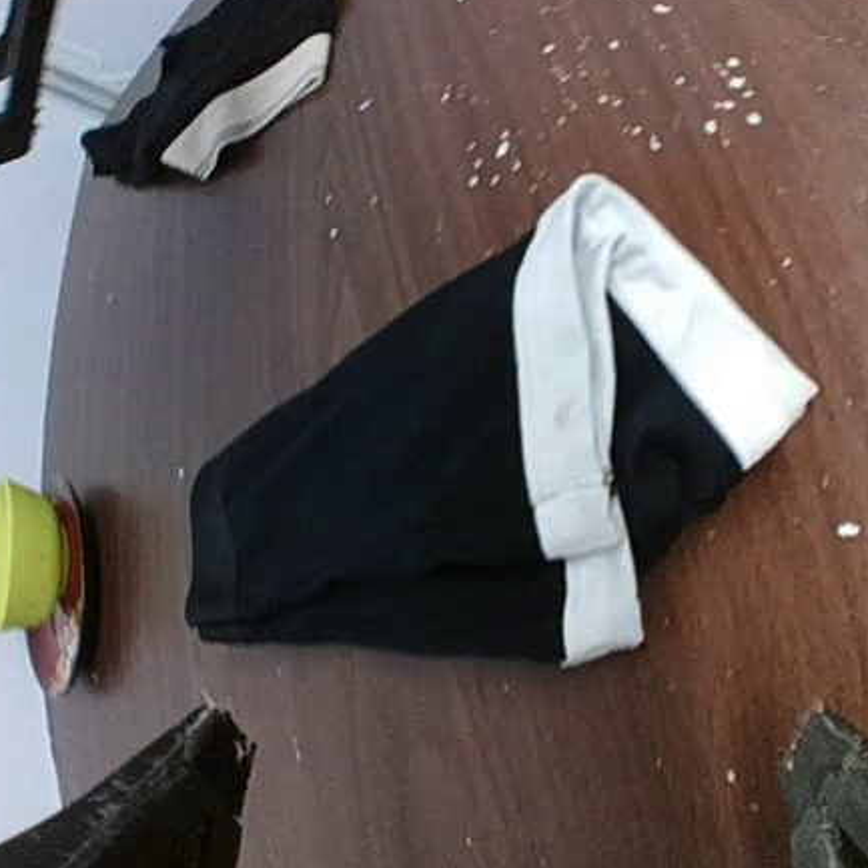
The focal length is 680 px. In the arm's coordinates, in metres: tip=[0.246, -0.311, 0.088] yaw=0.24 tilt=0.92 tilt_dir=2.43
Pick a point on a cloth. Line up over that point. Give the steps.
Cloth: at (470, 494)
Spot straight below the gripper: (701, 694)
Gap right in the image ~ -0.055 m
Gap up in the image ~ 0.053 m
Image right, in the arm's axes = (cos(yaw), sin(yaw)) = (cos(0.24), sin(0.24)) = (0.971, 0.238)
Image up, in the arm's axes = (-sin(yaw), cos(yaw)) = (-0.238, 0.971)
Move = gap right * image right + gap up * image up = -0.055 * (0.971, 0.238) + 0.053 * (-0.238, 0.971) = (-0.066, 0.038) m
Goal = tip + move = (0.246, -0.311) + (-0.066, 0.038) = (0.180, -0.273) m
Distance to move = sqrt((-0.066)**2 + 0.038**2) = 0.076 m
Lined up before the move (within 0.02 m)? 0.076 >= 0.02, so no
